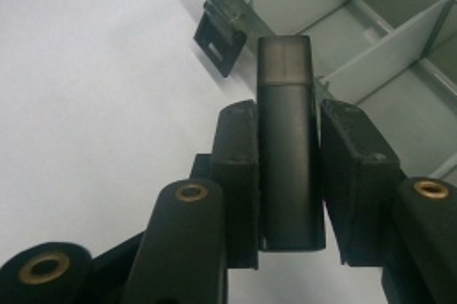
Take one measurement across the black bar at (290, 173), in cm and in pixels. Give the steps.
Actual span ≈ 5.6 cm
Edge pixels: (287, 38), (292, 250)
Apparent span = √((292 - 287)² + (250 - 38)²) = 212 px
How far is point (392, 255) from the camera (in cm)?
7.6
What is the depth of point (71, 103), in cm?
19.3
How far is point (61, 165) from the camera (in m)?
0.181
